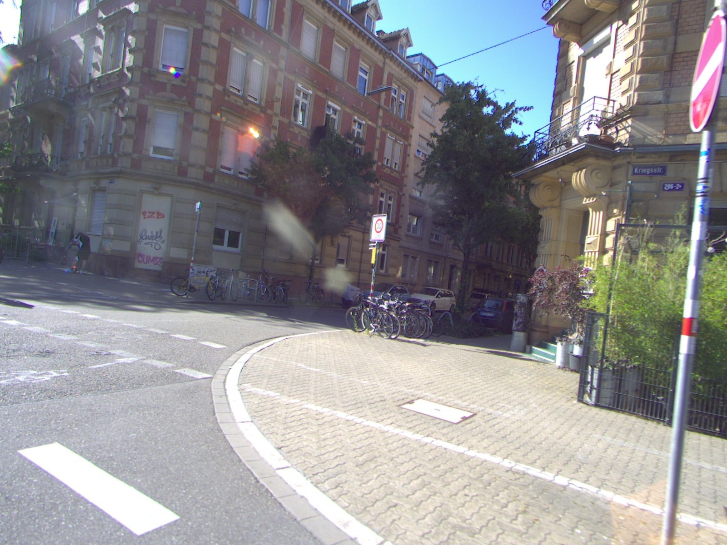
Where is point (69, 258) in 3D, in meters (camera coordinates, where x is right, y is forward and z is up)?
(-13.87, 22.13, 0.62)

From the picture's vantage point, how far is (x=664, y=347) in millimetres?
5826

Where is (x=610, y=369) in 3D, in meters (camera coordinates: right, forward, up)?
(3.52, 6.15, -1.33)

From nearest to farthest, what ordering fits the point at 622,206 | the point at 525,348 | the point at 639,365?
1. the point at 639,365
2. the point at 622,206
3. the point at 525,348

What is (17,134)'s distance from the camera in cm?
2856

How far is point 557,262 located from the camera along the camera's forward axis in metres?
11.0

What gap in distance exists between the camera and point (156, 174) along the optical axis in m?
19.9

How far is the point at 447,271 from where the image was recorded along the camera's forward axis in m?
38.7

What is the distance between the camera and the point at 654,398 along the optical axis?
19.0ft

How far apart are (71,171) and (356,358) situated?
21857 millimetres

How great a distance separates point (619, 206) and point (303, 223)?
18.6 metres

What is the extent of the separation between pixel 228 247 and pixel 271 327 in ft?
37.5

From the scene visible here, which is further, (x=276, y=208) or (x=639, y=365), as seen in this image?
(x=276, y=208)

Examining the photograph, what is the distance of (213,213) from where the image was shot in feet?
68.6

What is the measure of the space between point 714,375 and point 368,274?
2508 centimetres

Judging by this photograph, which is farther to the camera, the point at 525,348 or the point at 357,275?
the point at 357,275

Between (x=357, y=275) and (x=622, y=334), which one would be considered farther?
(x=357, y=275)

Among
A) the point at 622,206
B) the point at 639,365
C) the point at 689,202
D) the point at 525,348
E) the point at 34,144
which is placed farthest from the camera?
the point at 34,144

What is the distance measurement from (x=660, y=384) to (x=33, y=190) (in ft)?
98.3

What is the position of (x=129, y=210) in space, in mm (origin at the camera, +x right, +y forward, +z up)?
(-9940, 19886, 2512)

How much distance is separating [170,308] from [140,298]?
2.01 meters

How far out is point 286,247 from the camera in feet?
81.5

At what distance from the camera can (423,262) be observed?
35.7 m
